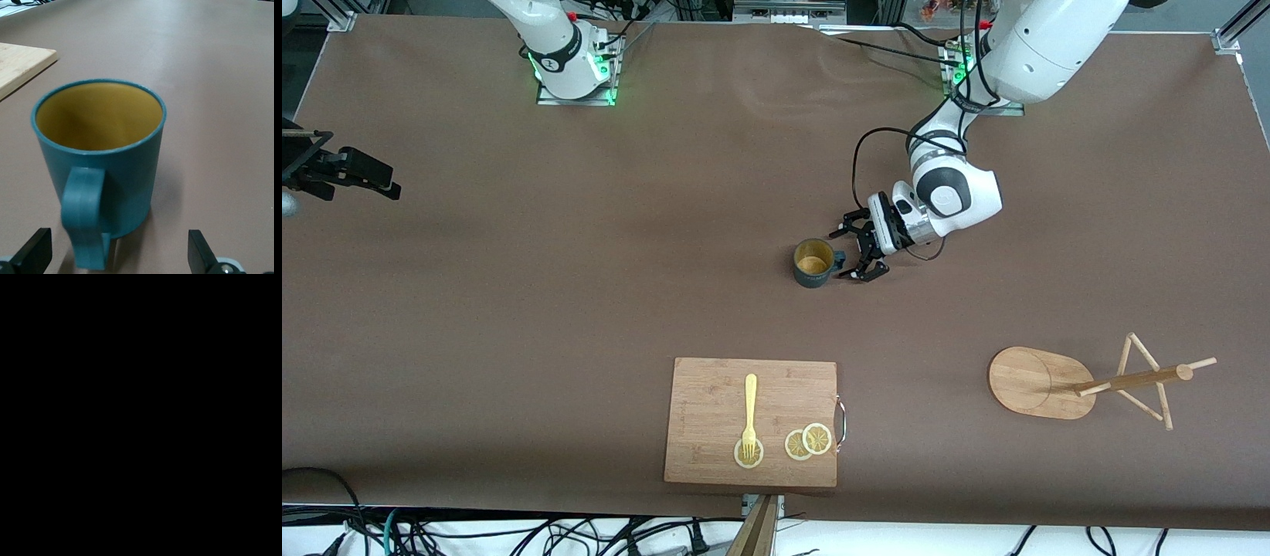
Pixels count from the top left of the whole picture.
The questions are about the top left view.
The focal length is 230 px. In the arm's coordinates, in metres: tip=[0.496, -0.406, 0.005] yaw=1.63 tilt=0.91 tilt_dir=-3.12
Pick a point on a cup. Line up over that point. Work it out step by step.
Cup: pixel (99, 156)
Spot straight below the gripper: (121, 233)
Offset right in the image ~ -0.009 m
Offset up in the image ~ 0.000 m
Image right, in the arm's axes = (cos(yaw), sin(yaw)) = (cos(1.63), sin(1.63)) = (-0.059, 0.998)
Image up, in the arm's axes = (-sin(yaw), cos(yaw)) = (-0.998, -0.059)
Move = offset right * image right + offset up * image up = -0.009 * (-0.059, 0.998) + 0.000 * (-0.998, -0.059) = (0.001, -0.009) m
New position = tip + move = (0.496, -0.406) + (0.001, -0.009) = (0.497, -0.415) m
Distance to move = sqrt(0.001**2 + (-0.009)**2) = 0.009 m
Lined up before the move (within 0.02 m)? 0.009 < 0.02, so yes
